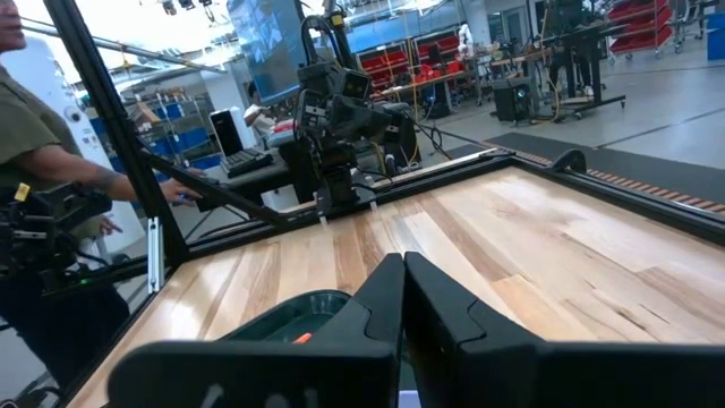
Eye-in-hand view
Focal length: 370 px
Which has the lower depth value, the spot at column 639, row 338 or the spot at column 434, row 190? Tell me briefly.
It looks like the spot at column 639, row 338 is nearer.
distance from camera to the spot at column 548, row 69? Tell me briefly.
I'd say 3.77m.
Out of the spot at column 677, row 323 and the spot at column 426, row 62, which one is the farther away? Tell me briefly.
The spot at column 426, row 62 is deeper.
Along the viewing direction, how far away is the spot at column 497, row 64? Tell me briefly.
Depth: 4.16m.
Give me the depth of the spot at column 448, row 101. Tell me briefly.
4.55m from the camera.
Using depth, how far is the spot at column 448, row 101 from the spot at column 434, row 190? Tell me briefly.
Around 4.08m, point to point.
